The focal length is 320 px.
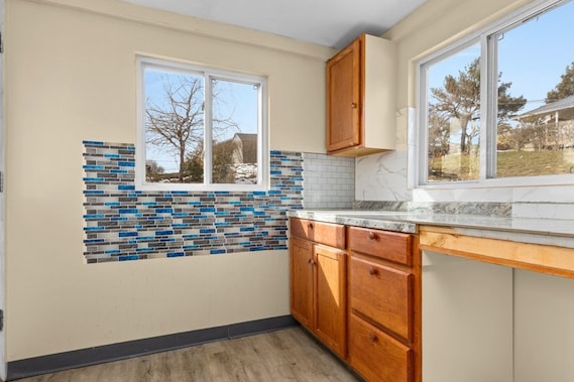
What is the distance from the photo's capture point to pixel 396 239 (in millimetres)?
1539

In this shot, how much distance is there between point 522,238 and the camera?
3.53 feet

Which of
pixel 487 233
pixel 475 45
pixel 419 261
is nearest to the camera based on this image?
pixel 487 233

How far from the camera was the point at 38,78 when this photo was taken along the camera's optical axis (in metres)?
2.05

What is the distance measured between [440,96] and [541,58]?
65 centimetres

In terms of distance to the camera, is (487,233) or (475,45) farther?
(475,45)

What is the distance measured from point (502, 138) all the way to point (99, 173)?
261 centimetres

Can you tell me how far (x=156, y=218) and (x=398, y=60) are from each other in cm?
226

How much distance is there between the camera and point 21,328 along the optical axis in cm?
197

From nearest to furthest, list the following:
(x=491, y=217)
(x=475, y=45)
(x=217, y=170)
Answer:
(x=491, y=217)
(x=475, y=45)
(x=217, y=170)

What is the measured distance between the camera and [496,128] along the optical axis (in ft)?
6.50

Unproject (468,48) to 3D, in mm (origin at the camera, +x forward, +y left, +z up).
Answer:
(2155, -1205, 944)

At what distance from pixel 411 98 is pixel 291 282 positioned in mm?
1777

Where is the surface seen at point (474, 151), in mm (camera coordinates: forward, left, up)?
(2096, -1217, 255)

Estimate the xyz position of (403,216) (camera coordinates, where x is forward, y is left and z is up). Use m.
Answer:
(1.91, -0.69, -0.15)

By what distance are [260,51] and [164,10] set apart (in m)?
0.78

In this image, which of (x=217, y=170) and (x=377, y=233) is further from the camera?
(x=217, y=170)

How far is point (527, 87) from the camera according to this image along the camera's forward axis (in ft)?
5.99

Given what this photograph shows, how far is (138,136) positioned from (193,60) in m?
0.73

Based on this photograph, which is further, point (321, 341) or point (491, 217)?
point (321, 341)

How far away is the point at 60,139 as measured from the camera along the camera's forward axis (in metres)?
2.09

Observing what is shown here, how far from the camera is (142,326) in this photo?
2269 millimetres

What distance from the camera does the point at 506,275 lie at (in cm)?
167
